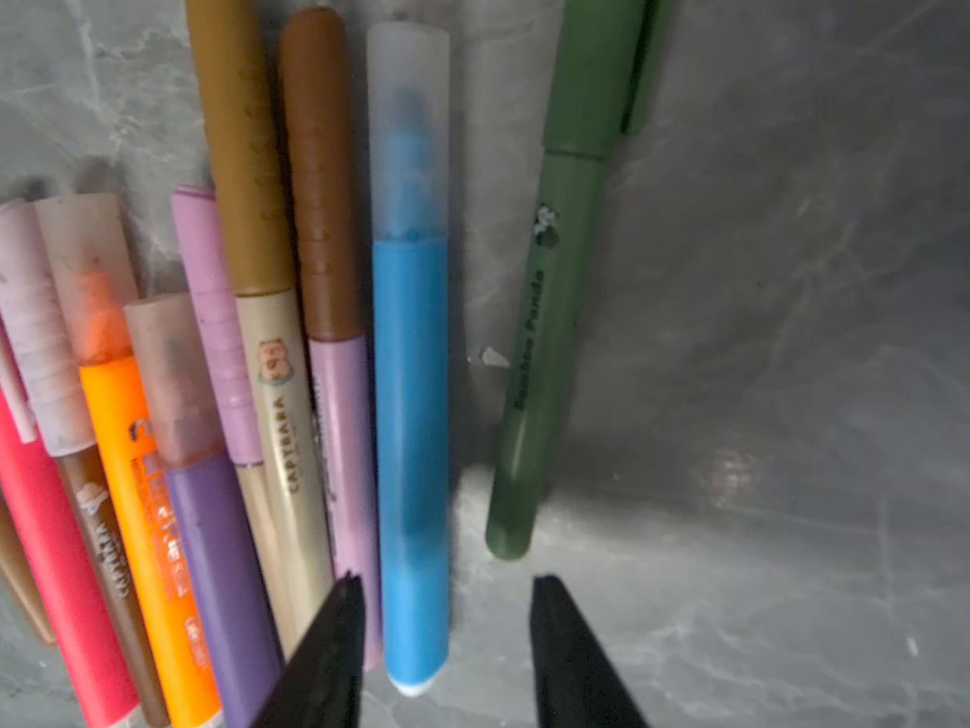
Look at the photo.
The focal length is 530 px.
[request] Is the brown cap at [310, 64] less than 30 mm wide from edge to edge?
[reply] Yes.
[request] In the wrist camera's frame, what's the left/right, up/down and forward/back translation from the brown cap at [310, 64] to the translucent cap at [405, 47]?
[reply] Right by 17 mm, then up by 2 mm, then back by 2 mm.
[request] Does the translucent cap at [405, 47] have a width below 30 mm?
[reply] Yes.
